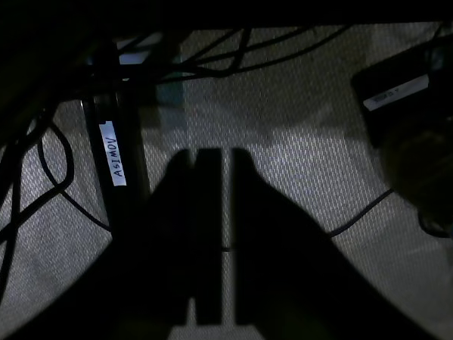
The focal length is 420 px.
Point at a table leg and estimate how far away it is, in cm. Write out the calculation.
Pixel: (113, 154)
Opposite edges: (95, 164), (143, 154)
Span in pixels = sqrt((143 - 95)^2 + (164 - 154)^2) = 49 px
Actual span ≈ 6.7 cm
Distance = focal length * actual span / span in pixels = 420 * 6.7 / 49 = 57.4 cm
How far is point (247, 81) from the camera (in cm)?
55.4
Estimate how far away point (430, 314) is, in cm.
79.1
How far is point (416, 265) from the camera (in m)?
0.73
